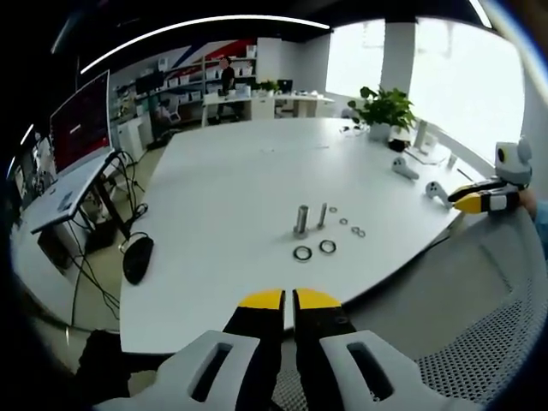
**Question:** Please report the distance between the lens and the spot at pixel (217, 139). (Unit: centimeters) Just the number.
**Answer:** 82.4

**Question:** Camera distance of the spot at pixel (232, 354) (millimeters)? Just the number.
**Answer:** 46

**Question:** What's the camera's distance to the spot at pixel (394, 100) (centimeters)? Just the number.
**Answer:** 75.0

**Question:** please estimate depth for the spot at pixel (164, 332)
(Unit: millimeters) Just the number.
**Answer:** 190

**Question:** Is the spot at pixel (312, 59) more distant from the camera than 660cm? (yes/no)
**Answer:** no

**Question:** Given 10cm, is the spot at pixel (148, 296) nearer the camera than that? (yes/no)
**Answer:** no

